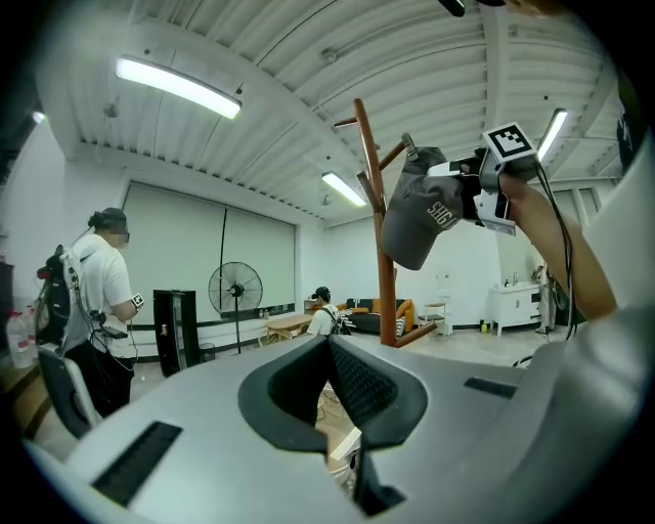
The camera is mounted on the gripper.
From the lens, the surface at (238, 153) is about 7.4 feet away.
The estimated depth of the surface at (420, 345) from the camera is 8.7 feet.
Comparing how far the surface at (340, 167) and the surface at (432, 271) are from the camera, the farther is the surface at (432, 271).
Of the surface at (322, 257) and the surface at (450, 263), the one farther from the camera is the surface at (322, 257).
The camera depth at the surface at (429, 290) is 11.5 feet.
